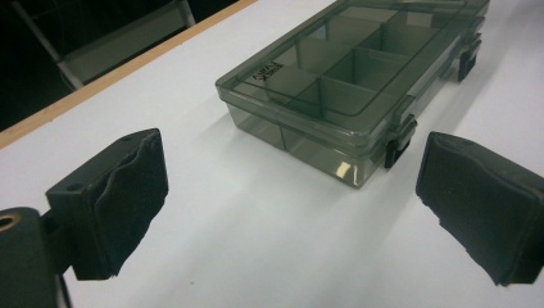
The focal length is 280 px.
**Question:** What is the distance between the camera and the lid near 359,71? I need it in centimeters.
**Answer:** 23.5 centimeters

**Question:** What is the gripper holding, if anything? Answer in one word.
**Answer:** Nothing

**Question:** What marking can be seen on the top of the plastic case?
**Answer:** There is dark lettering printed near one corner of it.

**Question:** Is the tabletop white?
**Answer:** Yes, it's white.

**Question:** Looking at this photo, is the point at 73,211 farther from the camera than the point at 295,195? (yes/no)
**Answer:** no

